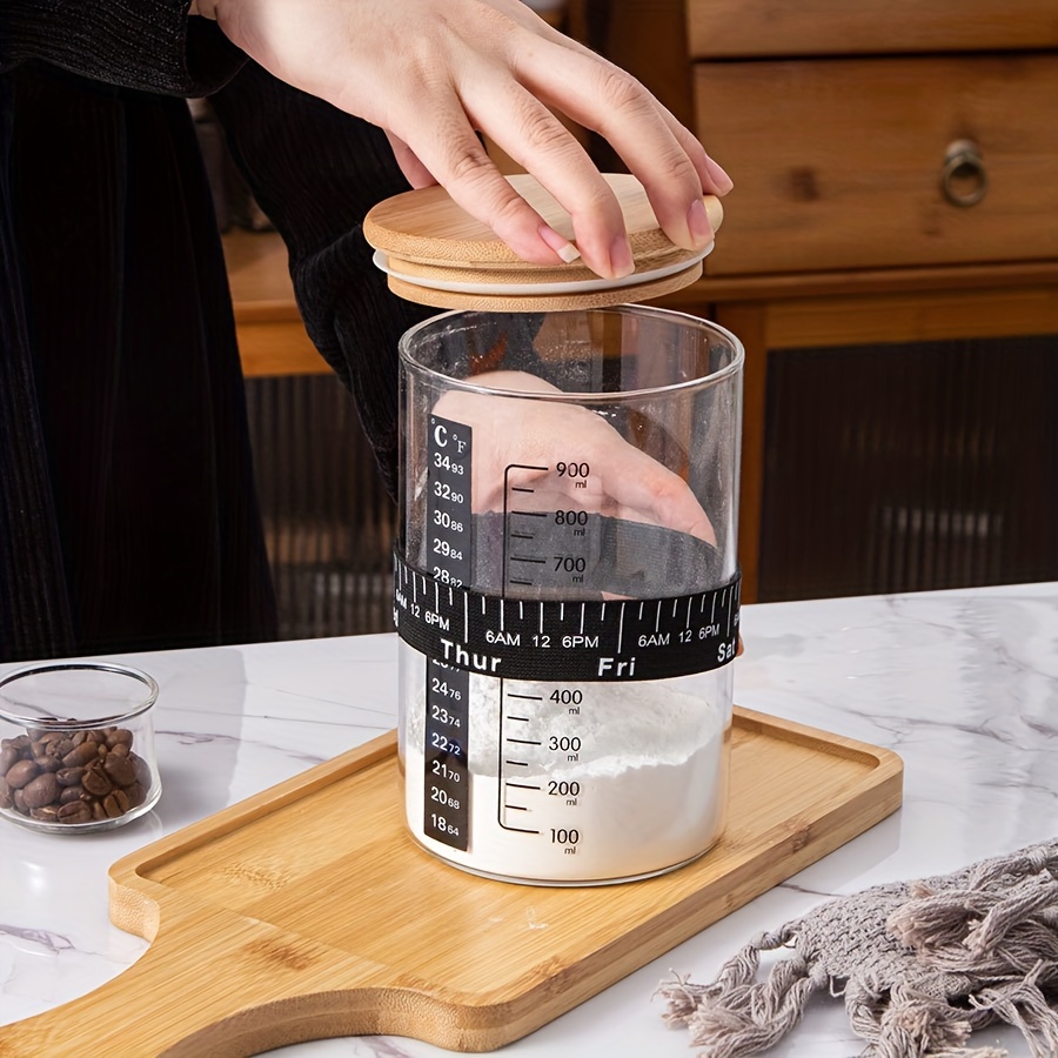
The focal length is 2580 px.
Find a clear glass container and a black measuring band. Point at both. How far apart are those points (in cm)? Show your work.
Clear glass container: pixel (569, 588), depth ≈ 76.1 cm
Black measuring band: pixel (564, 631), depth ≈ 75.1 cm
Difference in the image plane ≈ 1.3 cm
Depth difference = 76.1 − 75.1 = 1.0 cm
Distance = √(difference in the image plane² + depth difference²) = √(1.3² + 1.0²) = 1.6 cm
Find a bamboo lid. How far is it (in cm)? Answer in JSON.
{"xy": [497, 275], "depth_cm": 72.0}
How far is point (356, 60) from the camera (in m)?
0.777
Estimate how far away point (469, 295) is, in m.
0.727
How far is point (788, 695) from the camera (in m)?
0.919
